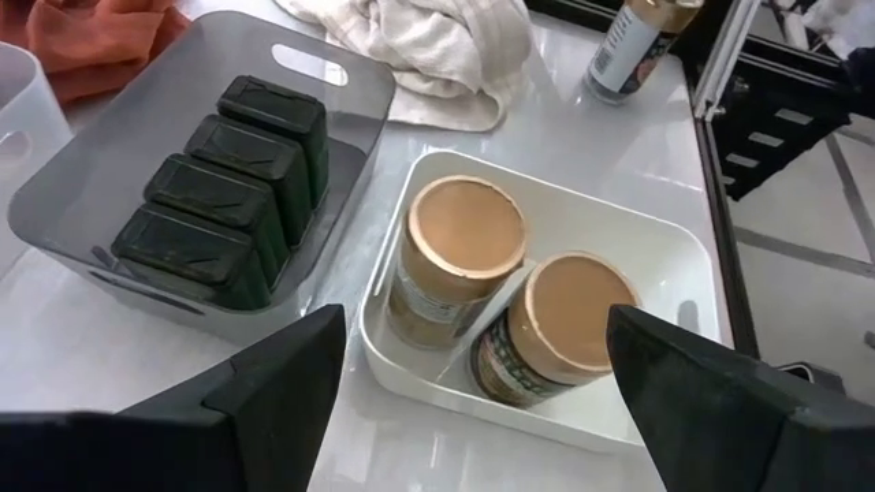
- forward distance from fingertips along the approach axis to the grey tray near column 335, row 82: 24.9 cm
- in-hand camera vertical offset from the gripper's centerline to the grey tray near column 335, row 82: 6.0 cm up
- lens-to-white tray near column 656, row 246 distance: 29.7 cm
- lateral correction for the grey tray near column 335, row 82: left
- the white tray near column 656, row 246 left/right of gripper: right
